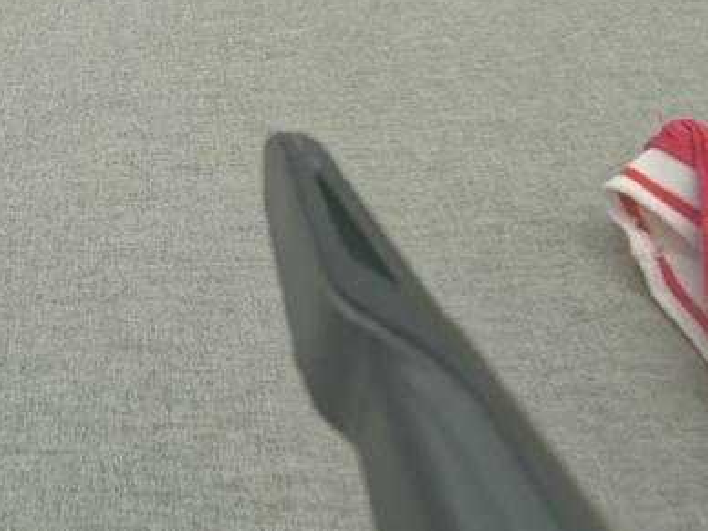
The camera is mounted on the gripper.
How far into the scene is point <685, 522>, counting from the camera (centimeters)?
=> 22.4 cm.
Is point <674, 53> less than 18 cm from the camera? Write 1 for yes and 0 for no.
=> 0
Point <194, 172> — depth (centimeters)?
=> 28.1 cm.
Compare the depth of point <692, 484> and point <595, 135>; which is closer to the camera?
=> Point <692, 484>.
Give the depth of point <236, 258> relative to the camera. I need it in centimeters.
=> 25.8 cm.
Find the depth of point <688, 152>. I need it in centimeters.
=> 25.9 cm.
